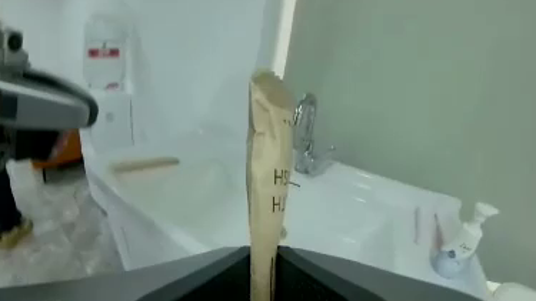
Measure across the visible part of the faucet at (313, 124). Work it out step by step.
Physical span ≈ 22.8 cm
Edge pixels: (313, 94), (313, 174)
Span in pixels = 174 - 94 = 80 px
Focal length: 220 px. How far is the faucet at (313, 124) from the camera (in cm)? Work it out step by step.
Distance = focal length · physical span / span in pixels = 220 · 22.8 / 80 = 62.7 cm
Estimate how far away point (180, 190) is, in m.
0.607
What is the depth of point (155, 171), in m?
0.589
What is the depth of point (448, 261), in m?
0.324
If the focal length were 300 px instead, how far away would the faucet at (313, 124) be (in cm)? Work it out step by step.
Distance = focal length · physical span / span in pixels = 300 · 22.8 / 80 = 85.5 cm
